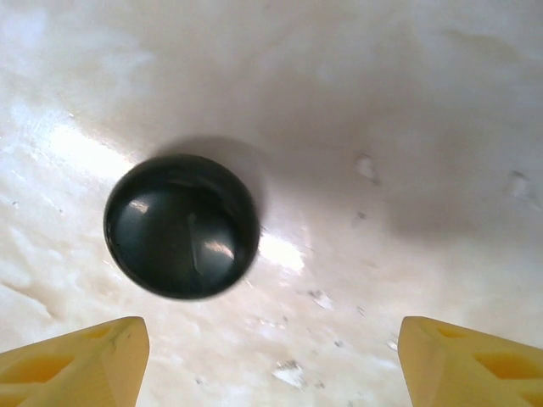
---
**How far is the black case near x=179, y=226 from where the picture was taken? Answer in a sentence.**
The distance from the camera to the black case near x=179, y=226 is 3.9 inches.

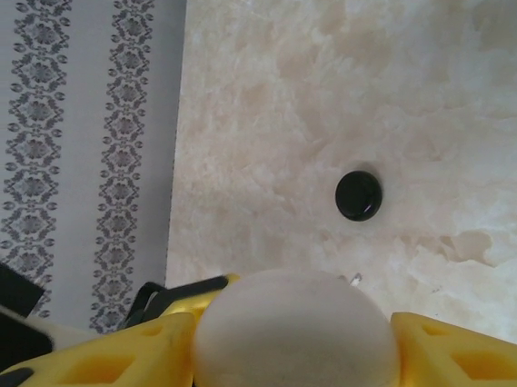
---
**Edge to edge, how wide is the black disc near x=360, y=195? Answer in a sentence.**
The real-world width of the black disc near x=360, y=195 is close to 1.8 inches.

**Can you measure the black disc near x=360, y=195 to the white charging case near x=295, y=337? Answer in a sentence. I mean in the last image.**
The estimated distance from the white charging case near x=295, y=337 to the black disc near x=360, y=195 is 10.6 inches.

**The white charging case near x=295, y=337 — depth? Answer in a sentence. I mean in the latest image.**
From where the picture was taken, the white charging case near x=295, y=337 is about 3.1 inches away.

